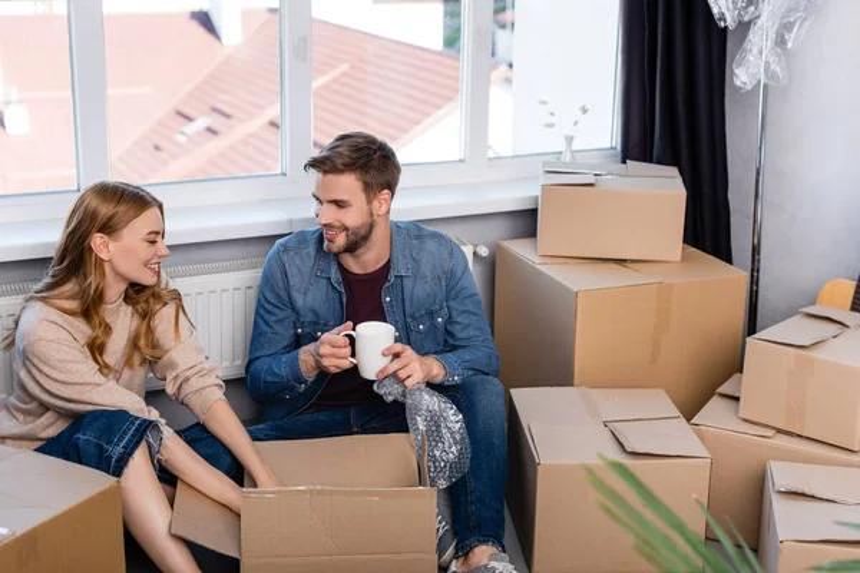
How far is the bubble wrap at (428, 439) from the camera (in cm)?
215.4
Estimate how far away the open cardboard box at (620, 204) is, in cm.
266.4
